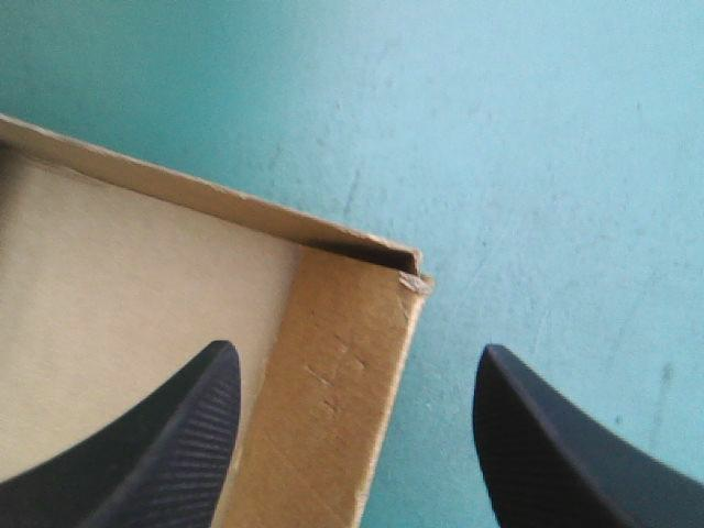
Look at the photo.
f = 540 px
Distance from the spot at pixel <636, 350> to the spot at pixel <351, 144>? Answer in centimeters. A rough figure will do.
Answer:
19
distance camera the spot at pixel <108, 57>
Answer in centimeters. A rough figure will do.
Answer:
31
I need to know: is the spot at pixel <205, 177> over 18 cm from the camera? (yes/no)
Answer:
Yes.
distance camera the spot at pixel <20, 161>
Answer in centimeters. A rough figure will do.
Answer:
30
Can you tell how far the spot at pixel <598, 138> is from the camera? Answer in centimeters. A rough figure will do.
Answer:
31
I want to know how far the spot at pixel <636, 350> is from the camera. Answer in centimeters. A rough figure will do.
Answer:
30
